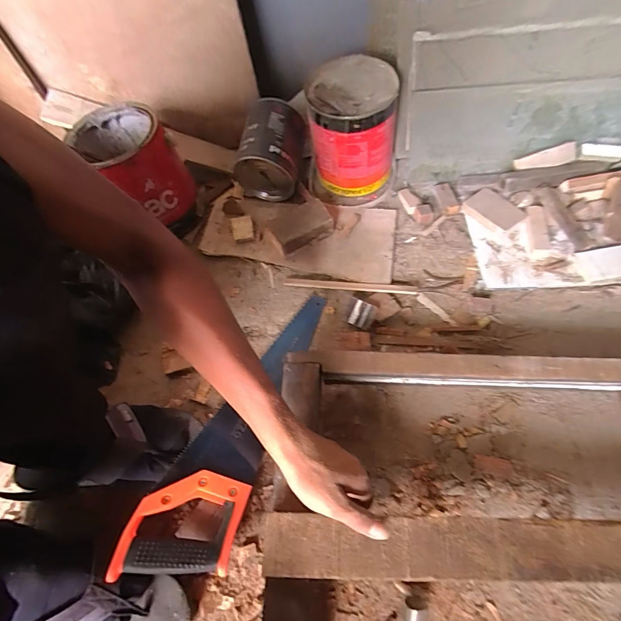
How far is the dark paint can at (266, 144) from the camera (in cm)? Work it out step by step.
Edges: (279, 99), (260, 200)
Physical span ≈ 19.0 cm
Apparent span = √((279 − 260)² + (200 − 99)²) = 103 px
Focal length ≈ 350 px
Distance from the camera = focal length × physical span ÷ apparent span = 350 × 19.0 ÷ 103 = 64.6 cm
